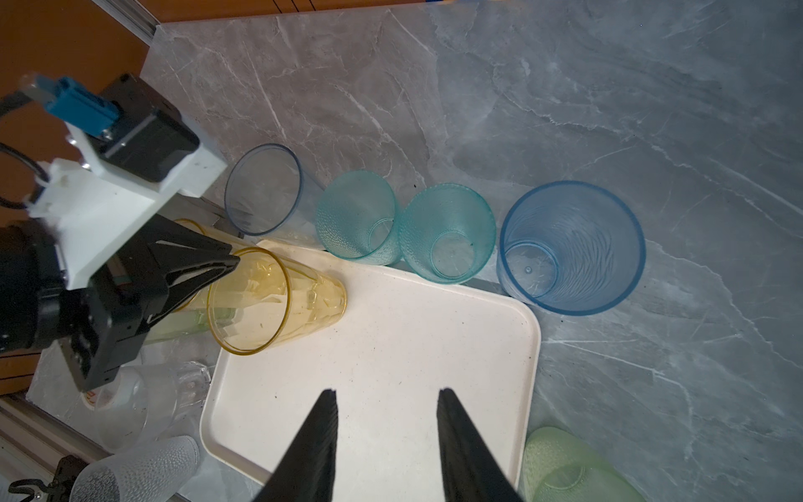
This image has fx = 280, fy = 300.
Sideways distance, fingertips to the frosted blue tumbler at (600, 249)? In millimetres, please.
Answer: 164 mm right.
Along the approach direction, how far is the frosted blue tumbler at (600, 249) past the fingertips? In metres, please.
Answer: 0.129 m.
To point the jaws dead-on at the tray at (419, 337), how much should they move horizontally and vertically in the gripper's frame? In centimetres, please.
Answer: 3.5 cm right, 15.3 cm down.
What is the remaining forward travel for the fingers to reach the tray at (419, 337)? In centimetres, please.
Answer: 18.5 cm.
